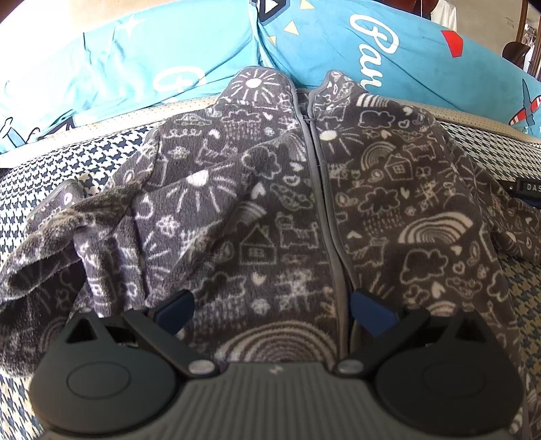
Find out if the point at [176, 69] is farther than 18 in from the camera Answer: no
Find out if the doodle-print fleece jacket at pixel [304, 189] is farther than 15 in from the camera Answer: no
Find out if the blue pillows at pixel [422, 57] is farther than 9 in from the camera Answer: yes
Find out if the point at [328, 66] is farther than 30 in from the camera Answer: no
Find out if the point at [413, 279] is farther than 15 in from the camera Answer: no
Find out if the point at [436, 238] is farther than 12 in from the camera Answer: no
